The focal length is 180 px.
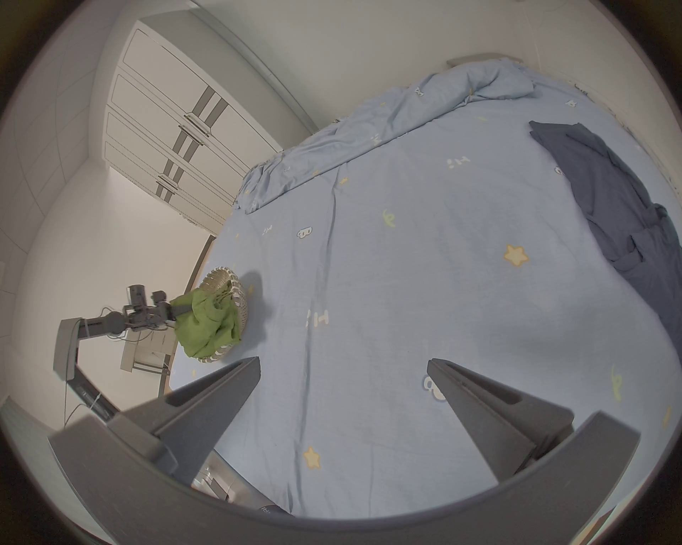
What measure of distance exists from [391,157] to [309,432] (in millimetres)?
635

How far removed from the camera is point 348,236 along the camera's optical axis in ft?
1.271

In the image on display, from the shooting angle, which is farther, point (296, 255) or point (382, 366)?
point (296, 255)

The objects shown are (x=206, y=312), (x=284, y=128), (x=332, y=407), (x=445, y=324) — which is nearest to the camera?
(x=445, y=324)

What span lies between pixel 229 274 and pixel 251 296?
0.089 meters

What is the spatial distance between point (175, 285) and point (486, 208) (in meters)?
3.871

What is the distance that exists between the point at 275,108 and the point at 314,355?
5.183 feet

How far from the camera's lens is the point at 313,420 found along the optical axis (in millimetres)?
244

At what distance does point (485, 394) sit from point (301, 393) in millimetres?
309

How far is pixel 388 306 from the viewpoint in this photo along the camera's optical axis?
27.1cm

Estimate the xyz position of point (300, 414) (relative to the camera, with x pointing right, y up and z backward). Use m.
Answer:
(-0.068, -0.241, -0.259)

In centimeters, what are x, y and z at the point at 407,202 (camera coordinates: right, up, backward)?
(13.3, 13.9, -34.1)

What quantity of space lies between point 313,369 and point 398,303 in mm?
180

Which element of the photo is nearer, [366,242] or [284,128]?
[366,242]

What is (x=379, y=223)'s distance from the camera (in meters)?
0.356

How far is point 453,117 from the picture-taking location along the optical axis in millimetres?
385

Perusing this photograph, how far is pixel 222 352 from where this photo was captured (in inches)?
15.10

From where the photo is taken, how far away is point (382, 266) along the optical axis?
309 millimetres

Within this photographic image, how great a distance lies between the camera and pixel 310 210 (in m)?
0.523

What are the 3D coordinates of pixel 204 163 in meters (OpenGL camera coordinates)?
(-1.090, 0.872, -1.118)

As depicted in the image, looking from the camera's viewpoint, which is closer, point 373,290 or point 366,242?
point 373,290

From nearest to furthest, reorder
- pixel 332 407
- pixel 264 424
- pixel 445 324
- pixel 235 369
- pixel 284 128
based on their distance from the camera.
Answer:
pixel 235 369 → pixel 445 324 → pixel 332 407 → pixel 264 424 → pixel 284 128

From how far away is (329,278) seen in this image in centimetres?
36.2
